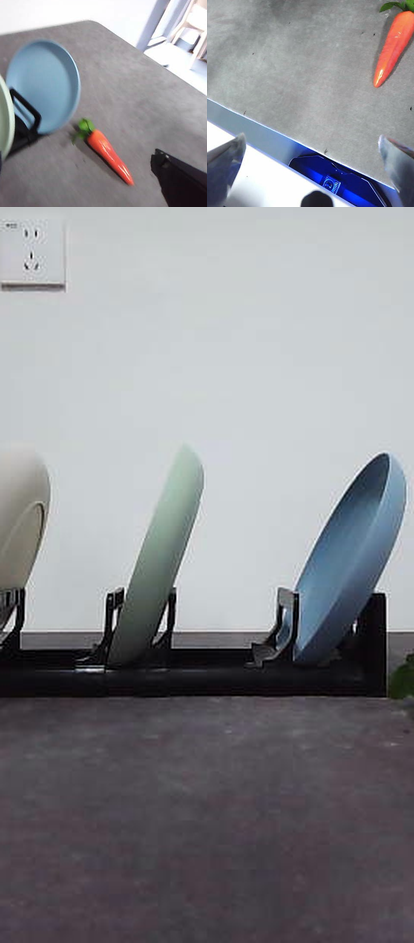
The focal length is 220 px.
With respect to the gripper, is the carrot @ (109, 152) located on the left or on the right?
Right.

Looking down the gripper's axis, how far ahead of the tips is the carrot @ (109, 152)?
33.1 centimeters.

